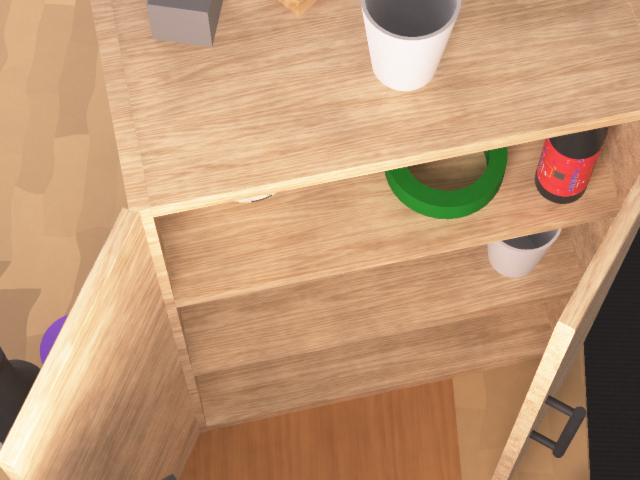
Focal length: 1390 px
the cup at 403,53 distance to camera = 1000 millimeters
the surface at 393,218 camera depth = 1217 millimeters
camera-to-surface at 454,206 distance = 1195 millimeters
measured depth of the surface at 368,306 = 1376 millimeters
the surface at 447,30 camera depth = 987 millimeters
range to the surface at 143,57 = 1075 millimeters
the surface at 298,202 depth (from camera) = 1224 millimeters
